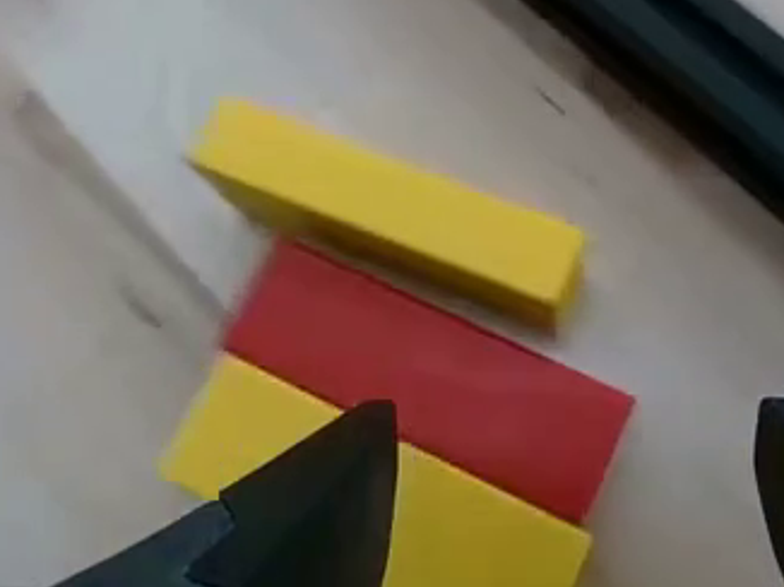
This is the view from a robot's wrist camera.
Input: If the yellow block at column 299, row 176 is to end up where the red block at column 506, row 414 is now, must it go right or left in the camera view?
A: left
B: right
Output: B
Input: After turning this image a quarter turn clockwise, is the red block at column 506, row 414 above or below the yellow block at column 299, row 176?
A: above
B: below
Output: B
